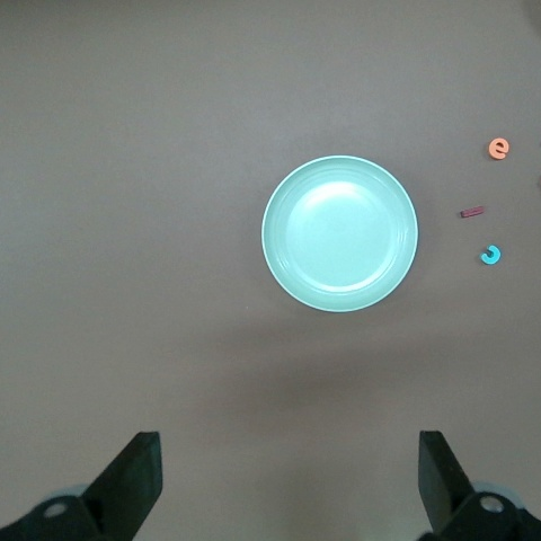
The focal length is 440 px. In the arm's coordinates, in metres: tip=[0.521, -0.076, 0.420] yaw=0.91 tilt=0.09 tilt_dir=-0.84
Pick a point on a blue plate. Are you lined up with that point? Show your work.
Blue plate: at (339, 220)
Going straight down, the gripper lands at: (316, 267)
Offset right in the image ≈ 0.031 m
Offset up in the image ≈ 0.061 m
Image right, in the arm's axes = (cos(yaw), sin(yaw)) = (cos(0.91), sin(0.91)) = (0.614, 0.790)
Image up, in the arm's axes = (-sin(yaw), cos(yaw)) = (-0.790, 0.614)
Move = offset right × image right + offset up × image up = 0.031 × (0.614, 0.790) + 0.061 × (-0.790, 0.614) = (-0.029, 0.062) m
Goal = tip + move = (0.521, -0.076) + (-0.029, 0.062) = (0.492, -0.014) m
Distance to move = √((-0.029)² + 0.062²) = 0.068 m
Lined up (within 0.02 m)? 0.068 ≥ 0.02, so no
